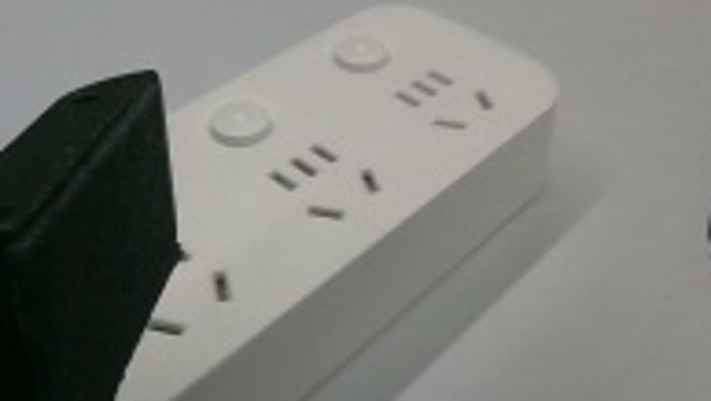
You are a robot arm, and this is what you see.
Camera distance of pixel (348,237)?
17.4 cm
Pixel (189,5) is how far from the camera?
31.1 cm
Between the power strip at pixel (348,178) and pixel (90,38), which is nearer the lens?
the power strip at pixel (348,178)
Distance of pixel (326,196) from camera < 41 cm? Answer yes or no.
yes
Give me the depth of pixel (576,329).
19.1 cm
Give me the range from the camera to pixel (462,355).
18.8 cm
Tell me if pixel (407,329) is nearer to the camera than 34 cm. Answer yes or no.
yes
